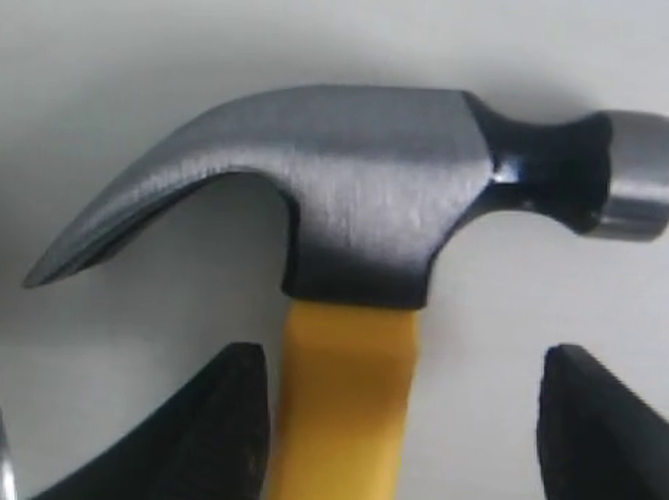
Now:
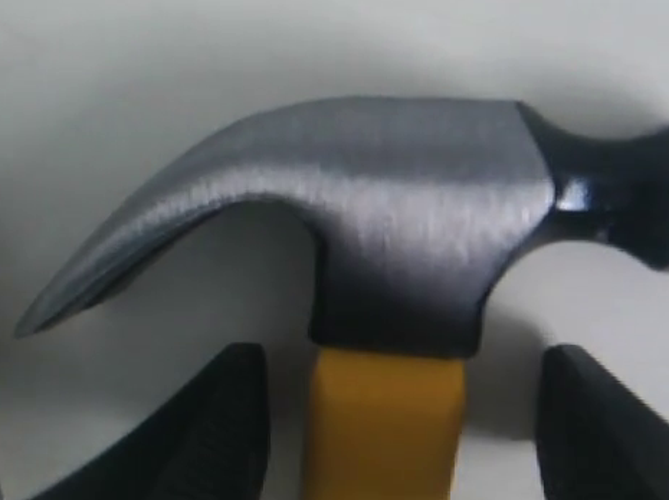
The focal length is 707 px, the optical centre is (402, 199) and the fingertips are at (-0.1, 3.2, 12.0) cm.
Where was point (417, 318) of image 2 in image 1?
[376, 274]
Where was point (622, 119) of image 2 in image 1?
[553, 108]
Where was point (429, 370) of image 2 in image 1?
[386, 319]
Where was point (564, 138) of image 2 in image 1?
[504, 123]
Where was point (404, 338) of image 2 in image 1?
[365, 291]
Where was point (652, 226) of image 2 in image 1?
[574, 196]
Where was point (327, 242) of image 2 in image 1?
[299, 208]
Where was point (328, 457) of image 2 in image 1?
[299, 393]
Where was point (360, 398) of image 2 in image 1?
[326, 343]
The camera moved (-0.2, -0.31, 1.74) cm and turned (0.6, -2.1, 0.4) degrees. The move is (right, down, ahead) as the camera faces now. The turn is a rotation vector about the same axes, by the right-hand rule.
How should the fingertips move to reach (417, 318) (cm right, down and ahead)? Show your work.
In image 1: (376, 274)
Lens distortion: small
Corrected for the turn = (376, 274) rotated by (-0.6, 2.1, -0.4) degrees = (402, 282)
Disparity in y = 282 - 318 = -36 px
Pixels from centre = 282 - 199 = 83 px
Depth = (focal length * move down - pixels from centre * move ahead) / disparity = (707 * (-0.31) - 83 * 1.74) / (-36) = (-219.17 - 144.42) / (-36) = -363.59 / (-36) = 10.1 cm
Right of the camera = (x - centre x) * depth / focal length = (417 - 402) * 10.1 / 707 = 0.2 cm
Down from the camera = (y - centre y) * depth / focal length = (318 - 199) * 10.1 / 707 = 1.7 cm
From the fingertips = (right, down, depth) - fingertips = (0.2, 1.7, 10.1) - (-0.1, 3.2, 12.0) = (0.3, -1.5, -1.9) cm
Between the fingers? no
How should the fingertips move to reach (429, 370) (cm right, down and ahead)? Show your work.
In image 1: (386, 319)
Lens distortion: small
Corrected for the turn = (386, 319) rotated by (-0.6, 2.1, -0.4) degrees = (413, 327)
Disparity in y = 327 - 370 = -43 px
Pixels from centre = 327 - 199 = 128 px
Depth = (focal length * move down - pixels from centre * move ahead) / disparity = (707 * (-0.31) - 128 * 1.74) / (-43) = (-219.17 - 222.72) / (-43) = -441.89 / (-43) = 10.3 cm
Right of the camera = (x - centre x) * depth / focal length = (429 - 402) * 10.3 / 707 = 0.4 cm
Down from the camera = (y - centre y) * depth / focal length = (370 - 199) * 10.3 / 707 = 2.5 cm
From the fingertips = (right, down, depth) - fingertips = (0.4, 2.5, 10.3) - (-0.1, 3.2, 12.0) = (0.5, -0.7, -1.7) cm
Between the fingers? maybe
